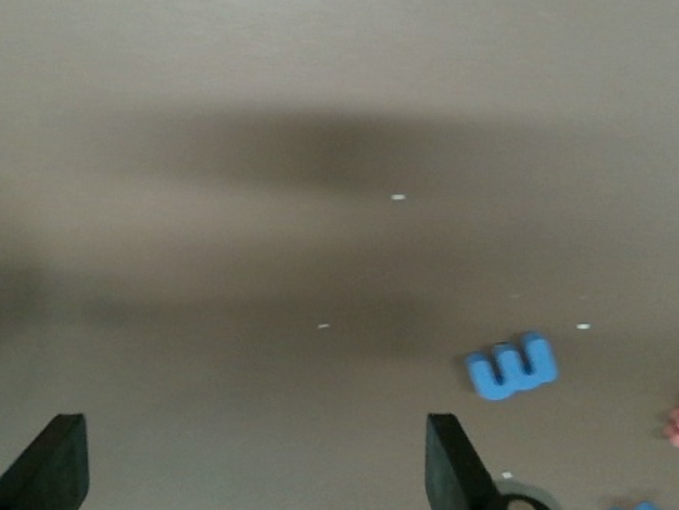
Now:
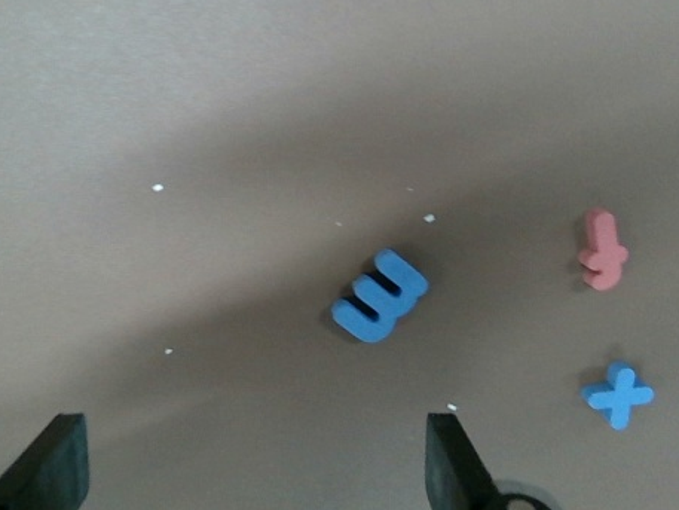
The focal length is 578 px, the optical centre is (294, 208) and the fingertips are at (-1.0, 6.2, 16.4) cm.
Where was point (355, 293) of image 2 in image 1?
[496, 355]
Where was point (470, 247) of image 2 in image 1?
[600, 364]
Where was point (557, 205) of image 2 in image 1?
out of view
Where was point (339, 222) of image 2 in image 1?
[515, 295]
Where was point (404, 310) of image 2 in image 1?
[526, 387]
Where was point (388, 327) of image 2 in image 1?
[506, 394]
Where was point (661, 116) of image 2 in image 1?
out of view
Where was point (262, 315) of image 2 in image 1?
[414, 335]
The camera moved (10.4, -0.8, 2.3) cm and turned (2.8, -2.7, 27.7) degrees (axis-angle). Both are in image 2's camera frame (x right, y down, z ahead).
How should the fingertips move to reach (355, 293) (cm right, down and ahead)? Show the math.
Match in image 1: (496, 355)
Lens distortion: small
With the camera's turn undone = (496, 355) rotated by (-2.8, 2.7, -27.7) degrees = (582, 266)
Parallax in x = 582 - 355 = 227 px
Pixels from centre = 582 - 294 = 288 px
Depth = (focal length * move right - pixels from centre * move ahead) / parallax = (578 * 10.4 - 288 * 2.3) / 227 = (6011.2 - 662.4) / 227 = 5348.8 / 227 = 23.6 cm
Right of the camera = (x - centre x) * depth / focal length = (355 - 294) * 23.6 / 578 = 2.5 cm
Down from the camera = (y - centre y) * depth / focal length = (293 - 208) * 23.6 / 578 = 3.5 cm
From the fingertips = (right, down, depth) - fingertips = (2.5, 3.5, 23.6) - (-1.0, 6.2, 16.4) = (3.5, -2.7, 7.2) cm
If I closed now, would that point be between the fingertips? no
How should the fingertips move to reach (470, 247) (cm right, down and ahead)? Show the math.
Match in image 1: (600, 364)
Lens distortion: small
With the camera's turn undone = (600, 364) rotated by (-2.8, 2.7, -27.7) degrees = (684, 225)
Parallax in x = 684 - 470 = 214 px
Pixels from centre = 684 - 294 = 390 px
Depth = (focal length * move right - pixels from centre * move ahead) / parallax = (578 * 10.4 - 390 * 2.3) / 214 = (6011.2 - 897) / 214 = 5114.2 / 214 = 23.9 cm
Right of the camera = (x - centre x) * depth / focal length = (470 - 294) * 23.9 / 578 = 7.3 cm
Down from the camera = (y - centre y) * depth / focal length = (247 - 208) * 23.9 / 578 = 1.6 cm
From the fingertips = (right, down, depth) - fingertips = (7.3, 1.6, 23.9) - (-1.0, 6.2, 16.4) = (8.3, -4.6, 7.5) cm
If I closed now, would that point be between the fingertips? no
